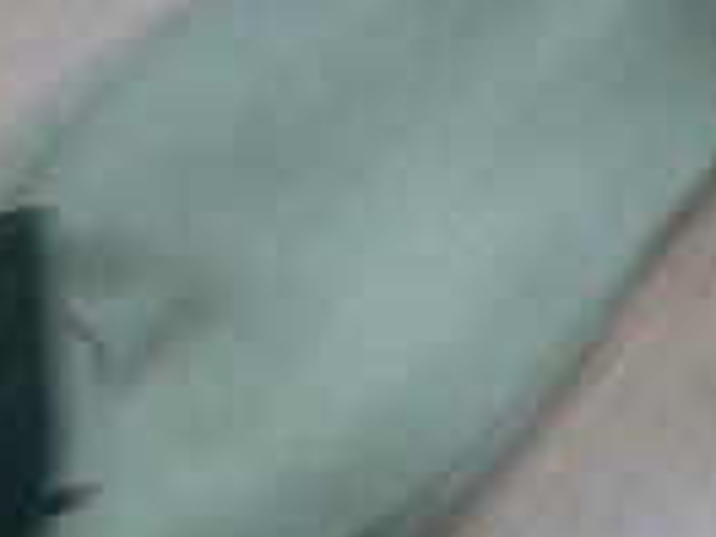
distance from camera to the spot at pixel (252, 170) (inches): 6.7
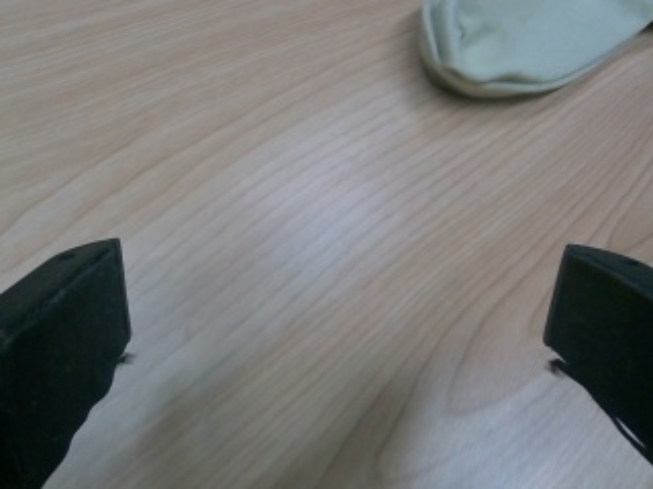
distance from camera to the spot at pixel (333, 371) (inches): 4.9
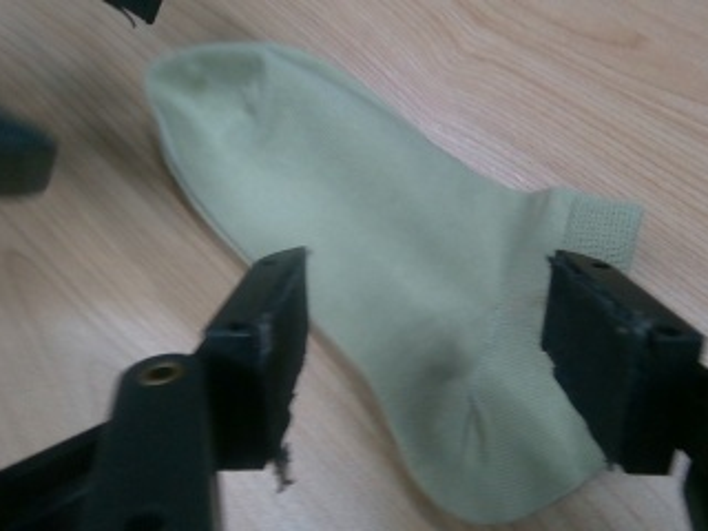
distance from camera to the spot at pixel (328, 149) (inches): 7.1
